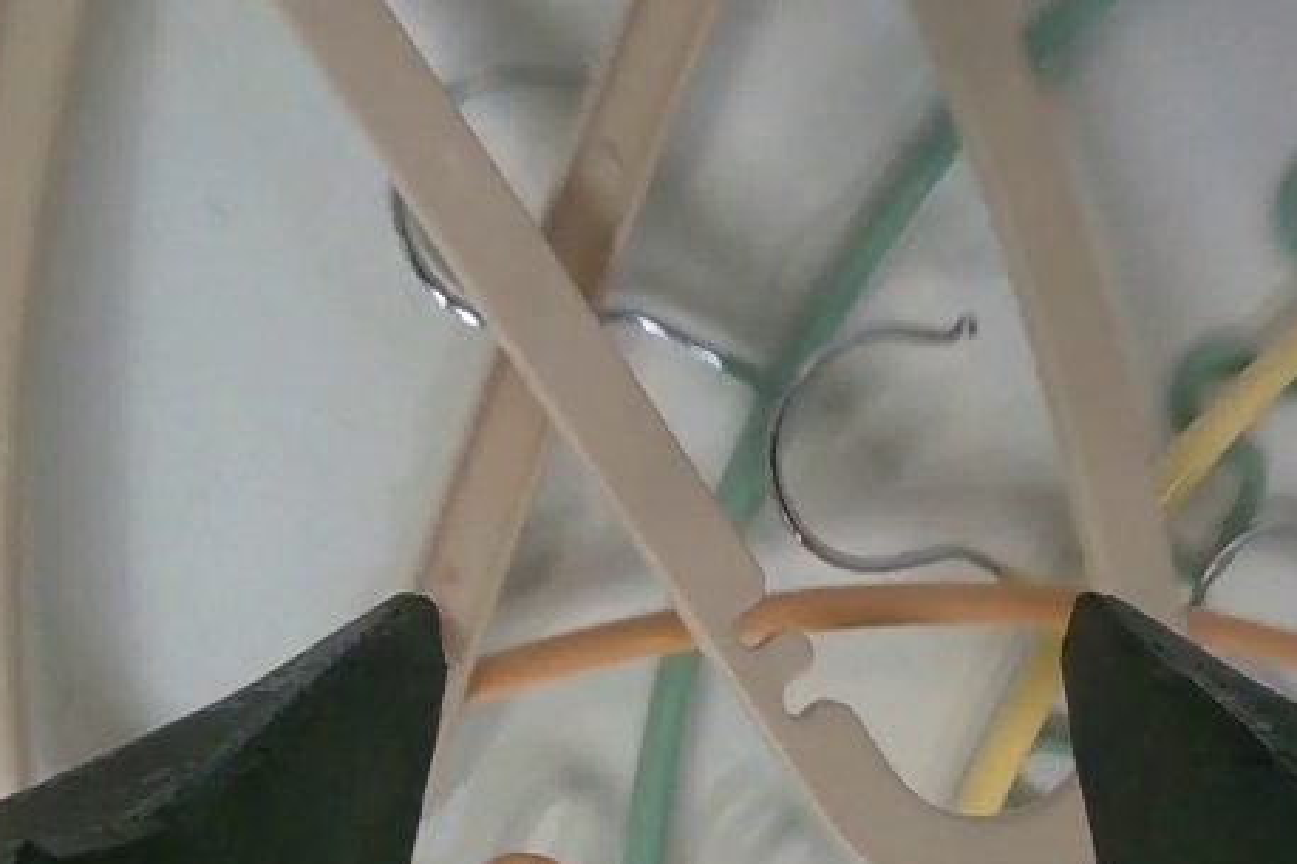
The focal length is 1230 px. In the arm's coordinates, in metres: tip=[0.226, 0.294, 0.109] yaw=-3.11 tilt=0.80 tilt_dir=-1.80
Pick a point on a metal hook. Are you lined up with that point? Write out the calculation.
Metal hook: at (955, 332)
Spot straight below the gripper: (668, 531)
Error right in the picture ≈ 0.067 m
Error up in the picture ≈ 0.033 m
Picture right, in the arm's axes = (cos(yaw), sin(yaw)) = (cos(-3.11), sin(-3.11)) = (-1.000, -0.032)
Picture up, in the arm's axes = (-sin(yaw), cos(yaw)) = (0.032, -1.000)
Move = error right · picture right + error up · picture up = 0.067 · (-1.000, -0.032) + 0.033 · (0.032, -1.000) = (-0.066, -0.035) m
New position = tip + move = (0.226, 0.294) + (-0.066, -0.035) = (0.160, 0.259) m
Distance to move = √((-0.066)² + (-0.035)²) = 0.075 m
Lined up (within 0.02 m)? 0.075 ≥ 0.02, so no
